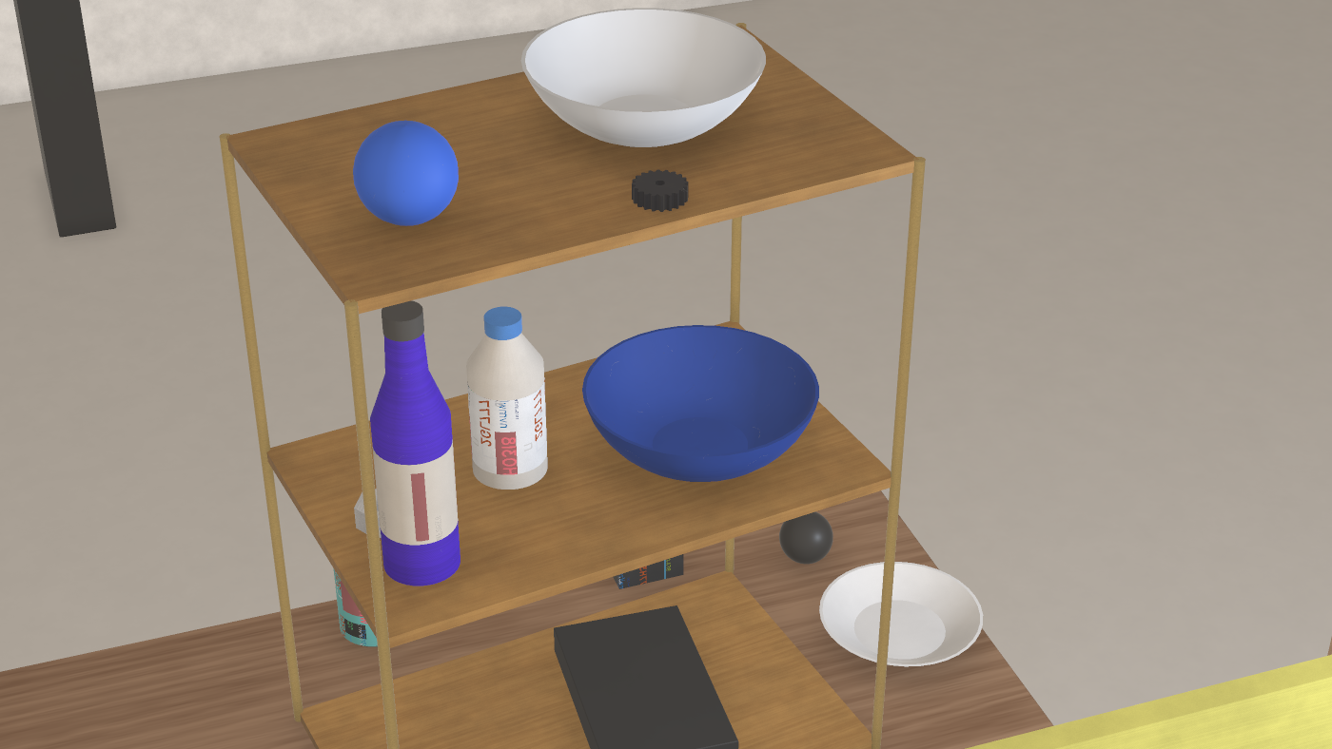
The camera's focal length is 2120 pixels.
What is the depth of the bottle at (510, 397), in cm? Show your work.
True size ≈ 6.1 cm
Opposite edges: (468, 399), (544, 396)
Size in the image = √((544 - 468)² + (399 - 396)²) = 76 px
Depth = focal length · true size / size in the image = 2120 · 6.1 / 76 = 170.2 cm
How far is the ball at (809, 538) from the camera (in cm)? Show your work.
True size ≈ 5.3 cm
Opposite edges: (781, 547), (832, 531)
Size in the image = √((832 - 781)² + (547 - 531)²) = 53 px
Depth = focal length · true size / size in the image = 2120 · 5.3 / 53 = 212.0 cm
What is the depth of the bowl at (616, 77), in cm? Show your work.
True size ≈ 17.8 cm
Opposite edges: (527, 77), (759, 77)
Size in the image = 759 - 527 = 232 px
Depth = focal length · true size / size in the image = 2120 · 17.8 / 232 = 162.7 cm
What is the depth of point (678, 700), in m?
1.912
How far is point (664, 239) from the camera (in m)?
4.505
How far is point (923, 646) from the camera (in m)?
2.029
